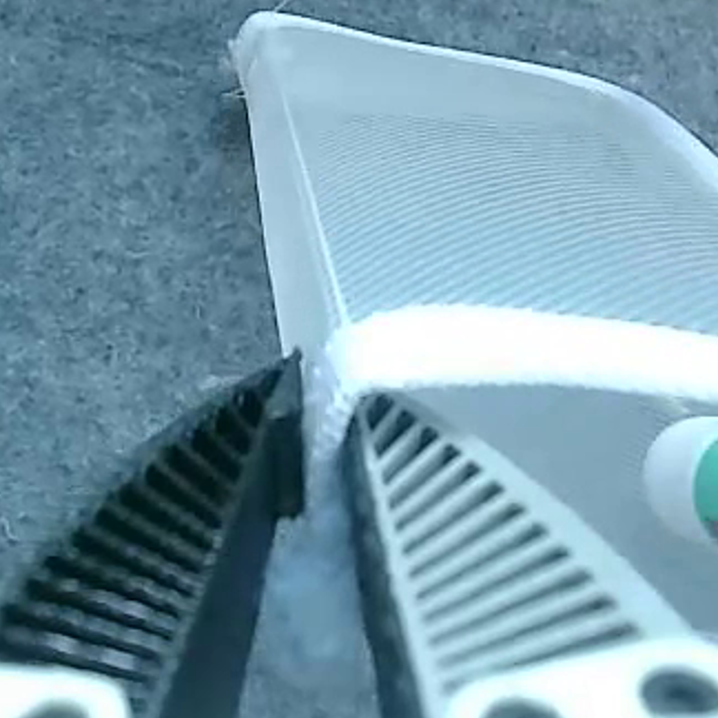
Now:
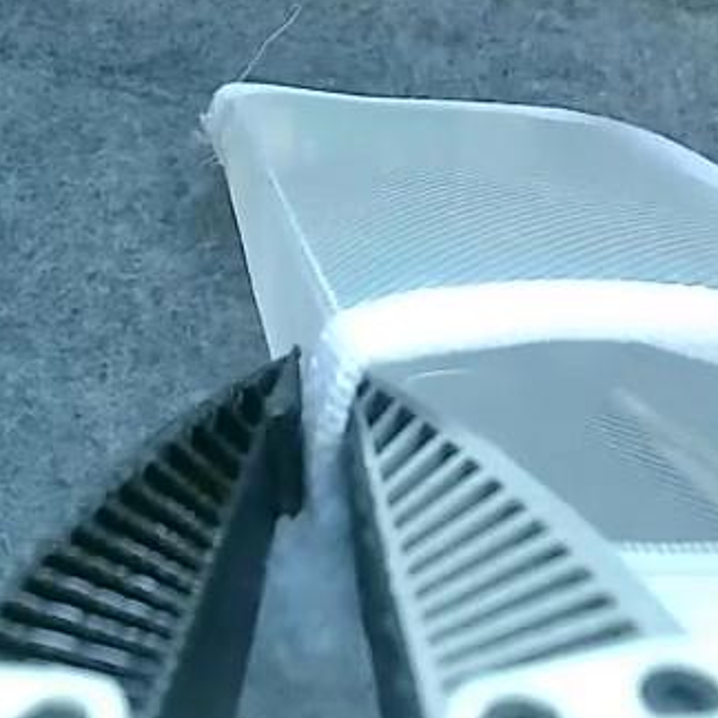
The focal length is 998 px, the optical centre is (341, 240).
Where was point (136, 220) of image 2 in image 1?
[144, 197]
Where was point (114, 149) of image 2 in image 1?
[121, 122]
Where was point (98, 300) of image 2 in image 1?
[104, 280]
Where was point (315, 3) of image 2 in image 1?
out of view
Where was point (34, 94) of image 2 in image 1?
[37, 62]
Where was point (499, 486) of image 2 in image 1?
on the gripper
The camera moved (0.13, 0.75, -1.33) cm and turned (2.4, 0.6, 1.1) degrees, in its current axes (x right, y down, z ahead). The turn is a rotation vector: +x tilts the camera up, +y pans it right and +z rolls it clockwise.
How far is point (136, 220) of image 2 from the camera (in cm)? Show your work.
Match in image 1: (144, 197)
Lens distortion: small
With the camera's turn undone = (144, 197) rotated by (-2.4, -0.6, -1.1) degrees = (133, 243)
Disparity in y = 243 - 220 = 23 px
Pixels from centre = 243 - 240 = 3 px
Depth = (focal length * move down - pixels from centre * move ahead) / disparity = (998 * 0.75 - 3 * (-1.33)) / 23 = (748.5 - (-3.99)) / 23 = 752.49 / 23 = 32.7 cm
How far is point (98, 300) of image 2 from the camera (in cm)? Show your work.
Match in image 1: (104, 280)
Lens distortion: small
With the camera's turn undone = (104, 280) rotated by (-2.4, -0.6, -1.1) degrees = (94, 327)
Disparity in y = 327 - 300 = 27 px
Pixels from centre = 327 - 240 = 87 px
Depth = (focal length * move down - pixels from centre * move ahead) / disparity = (998 * 0.75 - 87 * (-1.33)) / 27 = (748.5 - (-115.71)) / 27 = 864.21 / 27 = 32.0 cm
